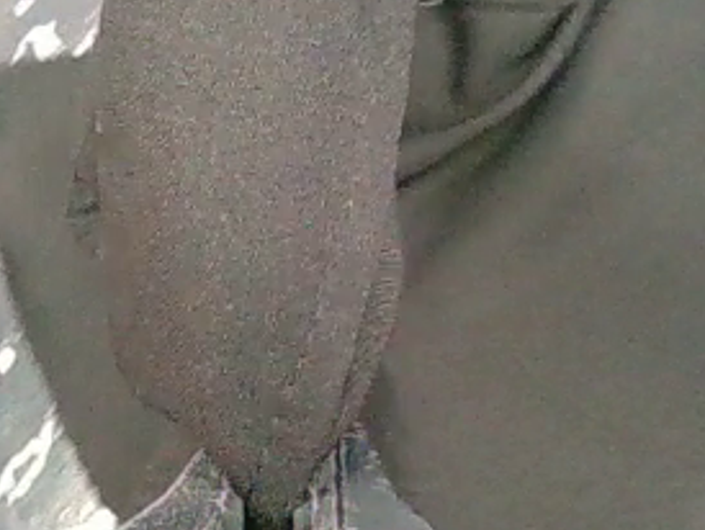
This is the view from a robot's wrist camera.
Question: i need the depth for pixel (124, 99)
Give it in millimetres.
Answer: Looks like 108 millimeters.

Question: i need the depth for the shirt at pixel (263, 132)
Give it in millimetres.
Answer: Looks like 105 millimeters.

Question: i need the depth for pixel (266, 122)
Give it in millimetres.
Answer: Looks like 105 millimeters.

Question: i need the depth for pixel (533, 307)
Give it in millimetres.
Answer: Looks like 332 millimeters.

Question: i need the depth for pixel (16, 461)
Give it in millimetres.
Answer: Looks like 406 millimeters.

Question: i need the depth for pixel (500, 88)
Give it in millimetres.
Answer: Looks like 336 millimeters.

